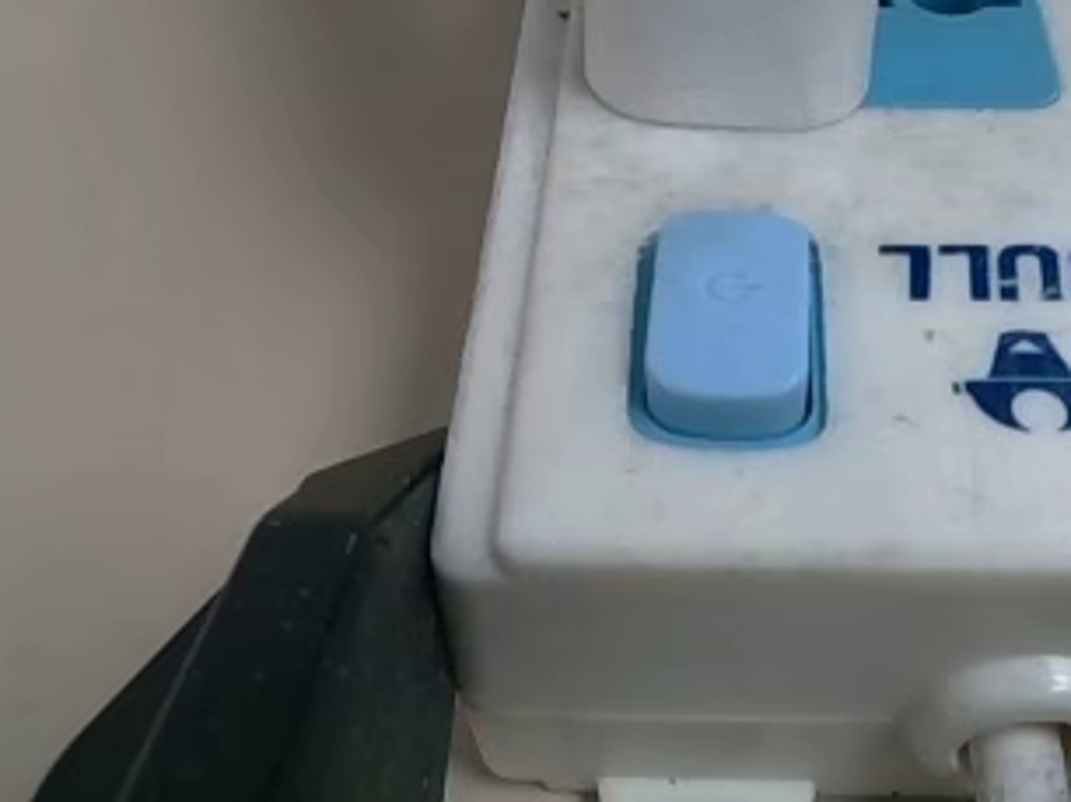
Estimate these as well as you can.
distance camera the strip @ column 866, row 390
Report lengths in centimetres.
About 9.2cm.
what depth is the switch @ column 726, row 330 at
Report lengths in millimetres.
About 90mm.
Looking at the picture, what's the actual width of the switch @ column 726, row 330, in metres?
About 0.012m.
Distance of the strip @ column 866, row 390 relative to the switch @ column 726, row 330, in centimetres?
About 1.0cm.
